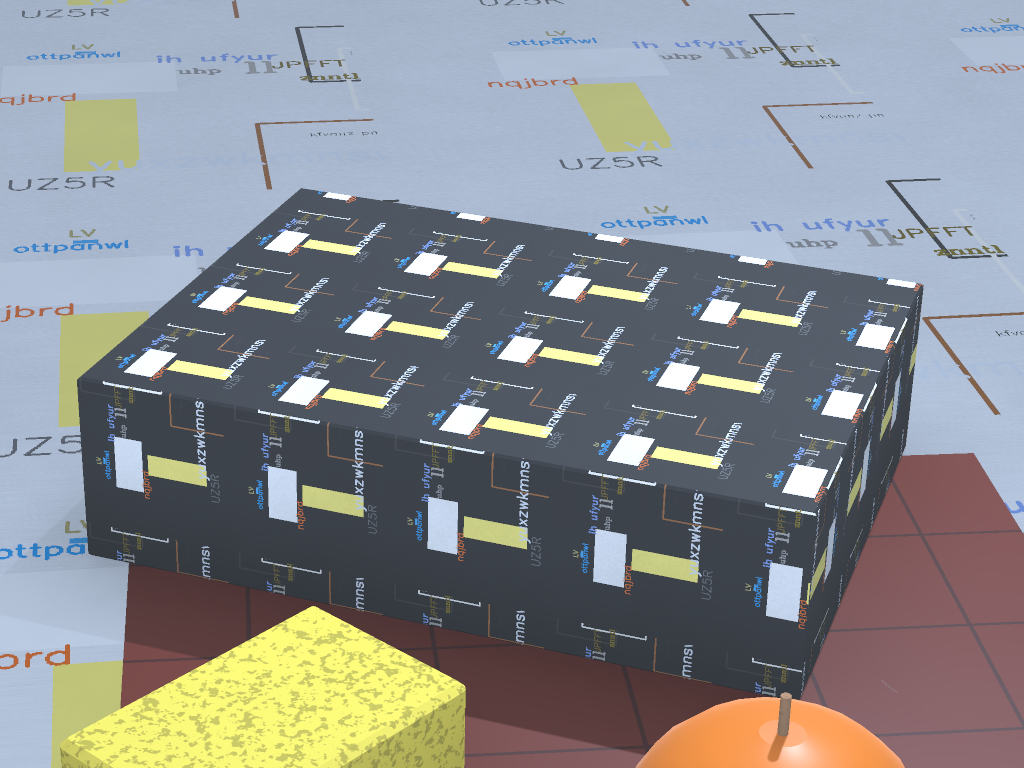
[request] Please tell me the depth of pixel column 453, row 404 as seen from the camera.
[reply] 68.5 centimetres.
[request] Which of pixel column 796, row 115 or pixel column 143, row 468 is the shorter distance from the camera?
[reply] Pixel column 143, row 468.
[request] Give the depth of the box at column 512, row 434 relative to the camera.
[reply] 66.9 centimetres.
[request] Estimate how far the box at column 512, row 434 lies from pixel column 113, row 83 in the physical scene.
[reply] 51.1 centimetres.
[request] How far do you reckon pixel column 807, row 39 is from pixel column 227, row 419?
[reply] 59.9 centimetres.
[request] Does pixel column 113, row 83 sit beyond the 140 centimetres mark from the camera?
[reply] No.
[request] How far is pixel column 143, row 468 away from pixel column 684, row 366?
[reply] 16.7 centimetres.
